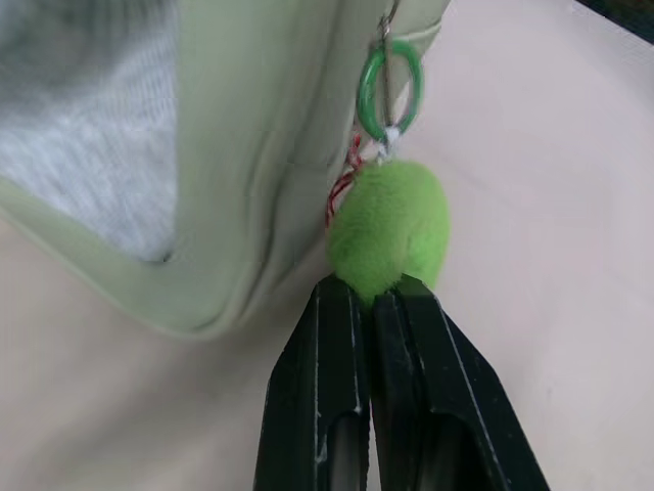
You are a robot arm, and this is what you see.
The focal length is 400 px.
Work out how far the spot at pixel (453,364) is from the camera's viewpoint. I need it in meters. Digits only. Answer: 0.062
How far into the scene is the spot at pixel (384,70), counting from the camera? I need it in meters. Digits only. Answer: 0.088
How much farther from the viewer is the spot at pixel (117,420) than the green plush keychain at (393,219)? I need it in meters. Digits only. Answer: 0.024
